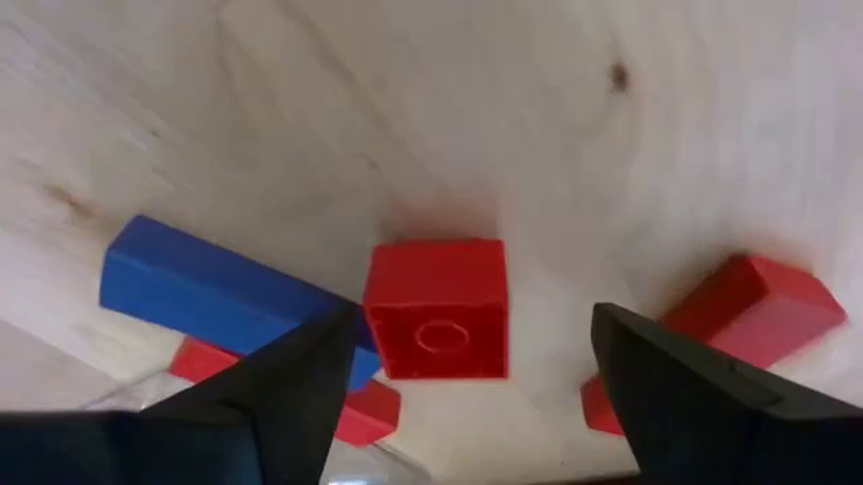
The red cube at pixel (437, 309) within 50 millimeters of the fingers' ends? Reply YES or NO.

YES.

